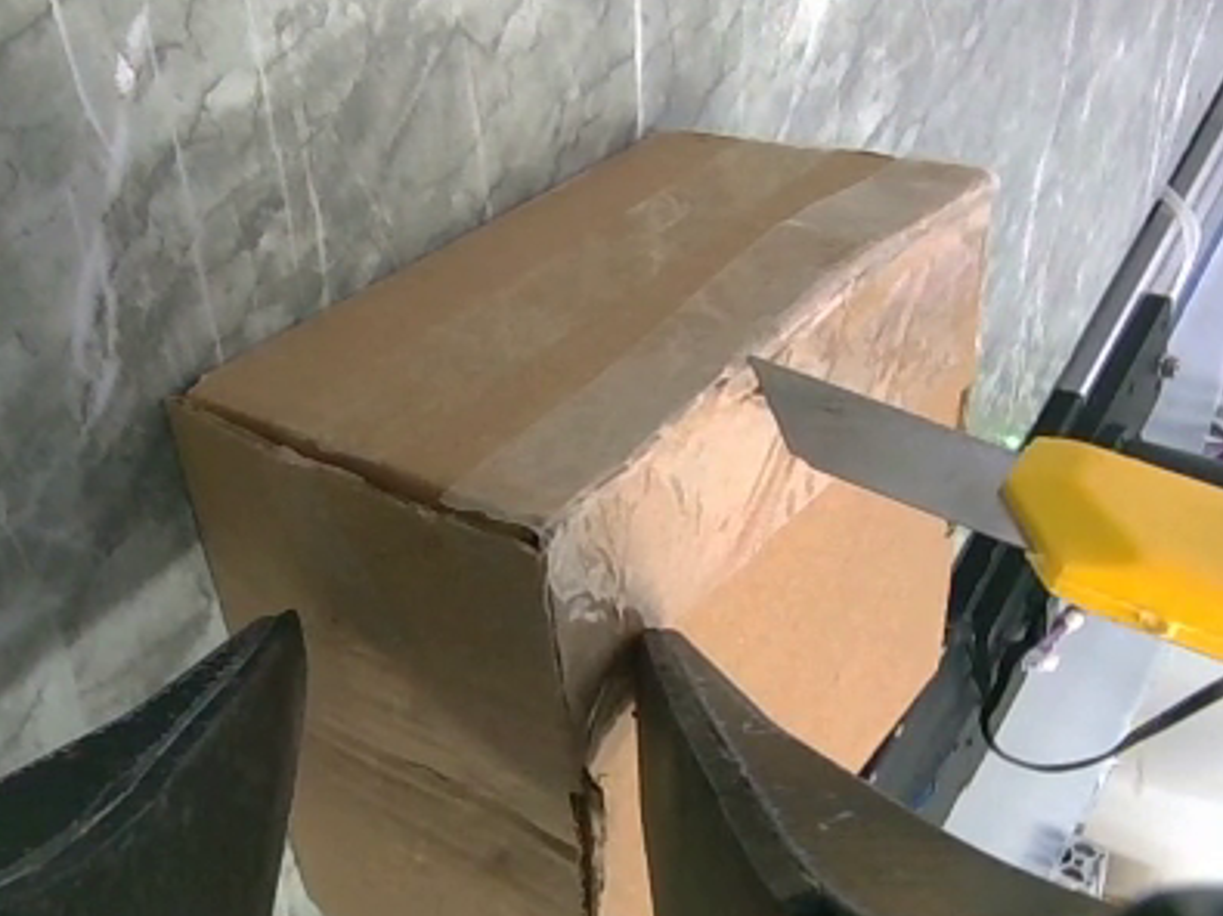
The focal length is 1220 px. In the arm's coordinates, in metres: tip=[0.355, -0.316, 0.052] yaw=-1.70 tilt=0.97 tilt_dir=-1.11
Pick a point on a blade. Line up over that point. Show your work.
Blade: pixel (890, 447)
Spot straight below the gripper: (464, 649)
Offset right in the picture ≈ 0.024 m
Offset up in the picture ≈ 0.029 m
Picture right, in the arm's axes = (cos(yaw), sin(yaw)) = (cos(-1.70), sin(-1.70)) = (-0.129, -0.992)
Picture up, in the arm's axes = (-sin(yaw), cos(yaw)) = (0.992, -0.129)
Move = offset right · picture right + offset up · picture up = 0.024 · (-0.129, -0.992) + 0.029 · (0.992, -0.129) = (0.026, -0.028) m
New position = tip + move = (0.355, -0.316) + (0.026, -0.028) = (0.381, -0.344) m
Distance to move = √(0.026² + (-0.028)²) = 0.038 m
Lined up to begin with (within 0.02 m)? 0.038 ≥ 0.02, so no
